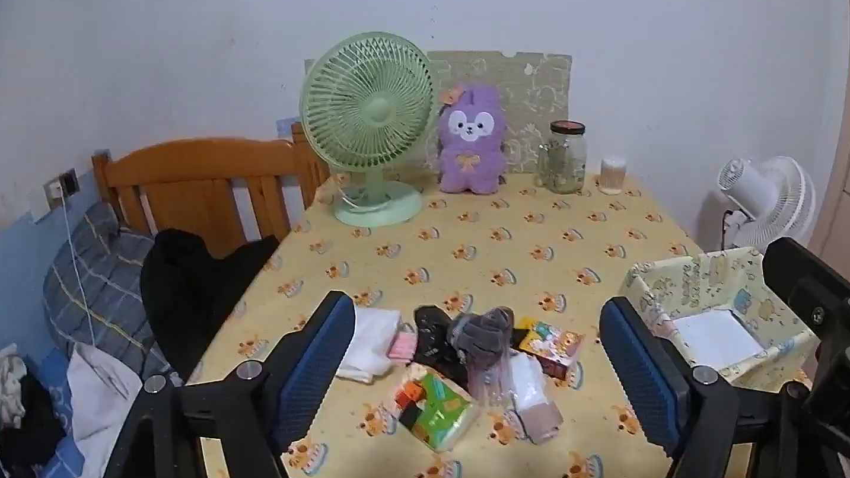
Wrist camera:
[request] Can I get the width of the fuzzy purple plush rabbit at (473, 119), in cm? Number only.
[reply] 12.5
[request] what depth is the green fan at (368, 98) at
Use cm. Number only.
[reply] 48.5
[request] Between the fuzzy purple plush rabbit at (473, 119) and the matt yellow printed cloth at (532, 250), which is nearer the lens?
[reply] matt yellow printed cloth
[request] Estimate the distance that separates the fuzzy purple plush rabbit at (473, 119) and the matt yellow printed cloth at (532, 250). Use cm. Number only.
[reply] 30.3
